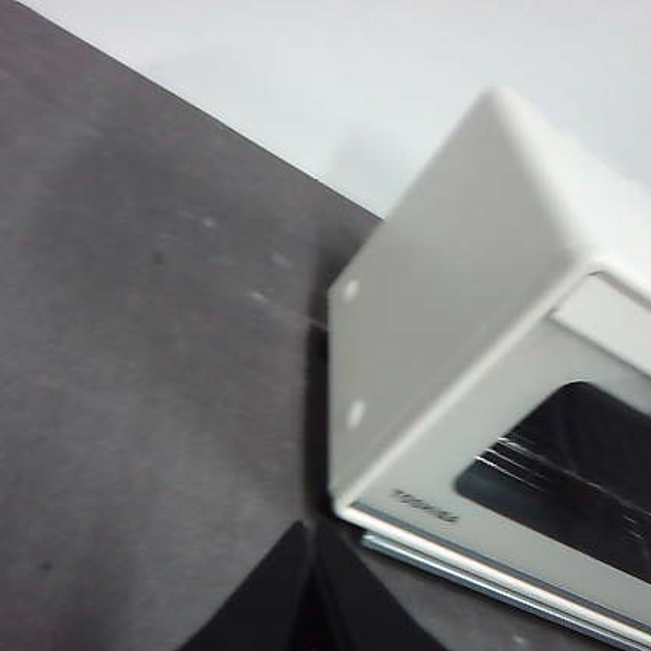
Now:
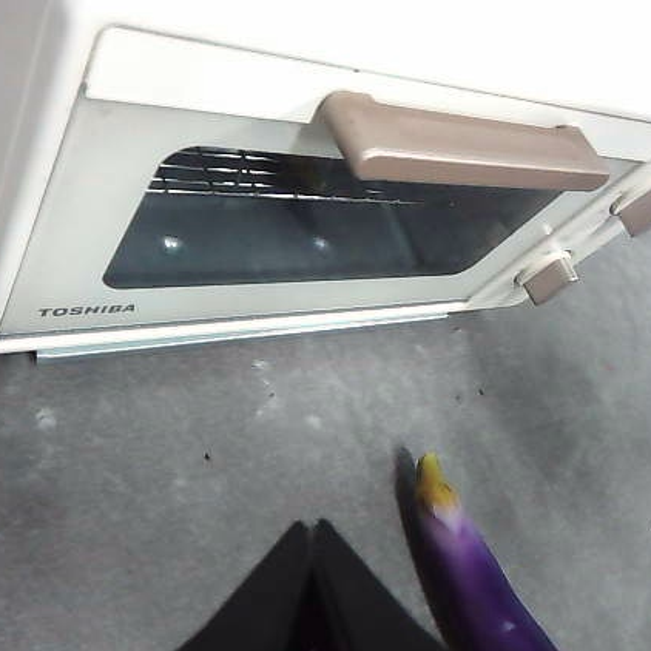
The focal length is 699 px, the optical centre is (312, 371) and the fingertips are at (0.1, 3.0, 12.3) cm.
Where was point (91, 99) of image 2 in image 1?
[550, 320]
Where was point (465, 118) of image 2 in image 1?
out of view
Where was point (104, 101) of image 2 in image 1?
[557, 324]
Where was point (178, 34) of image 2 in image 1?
[634, 291]
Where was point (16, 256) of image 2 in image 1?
[417, 430]
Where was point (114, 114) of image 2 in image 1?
[554, 338]
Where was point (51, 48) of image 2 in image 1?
[547, 276]
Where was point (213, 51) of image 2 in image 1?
[644, 312]
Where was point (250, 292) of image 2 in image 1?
[543, 547]
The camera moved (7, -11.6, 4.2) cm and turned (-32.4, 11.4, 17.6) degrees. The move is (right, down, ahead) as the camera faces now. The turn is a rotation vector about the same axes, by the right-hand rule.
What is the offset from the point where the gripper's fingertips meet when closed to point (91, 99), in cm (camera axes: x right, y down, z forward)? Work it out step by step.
In image 1: (550, 320)
Lens distortion: small
With the camera's turn undone = (550, 320) rotated by (32.4, -11.4, -17.6) degrees = (341, -198)
Disparity in y = -198 − 99 = -297 px
Pixels from centre = -198 − 371 = -569 px
Depth = (focal length × move down − pixels from centre × move ahead) ÷ disparity = (699 × (-11.6) − (-569) × 4.2) ÷ (-297) = (-8108.4 − (-2389.8)) ÷ (-297) = -5718.6 ÷ (-297) = 19.3 cm
Right of the camera = (x − centre x) × depth ÷ focal length = (91 − 312) × 19.3 ÷ 699 = -6.1 cm
Down from the camera = (y − centre y) × depth ÷ focal length = (99 − 371) × 19.3 ÷ 699 = -7.5 cm
From the fingertips = (right, down, depth) − fingertips = (-6.1, -7.5, 19.3) − (0.1, 3.0, 12.3) = (-6.2, -10.5, 7.0) cm
Would the fingertips close on that exact spot? no
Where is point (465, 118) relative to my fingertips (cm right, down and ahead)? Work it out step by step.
In image 1: out of view, so can't triangulate
Depth by eye ≈ 24.9 cm
Right of the camera = (x − centre x) × depth ÷ focal length = (465 − 312) × 24.9 ÷ 699 = 5.5 cm
Down from the camera = (y − centre y) × depth ÷ focal length = (118 − 371) × 24.9 ÷ 699 = -9.0 cm
From the fingertips = (right, down, depth) − fingertips = (5.5, -9.0, 24.9) − (0.1, 3.0, 12.3) = (5.4, -12.0, 12.6) cm
Would the fingertips close on that exact spot? no
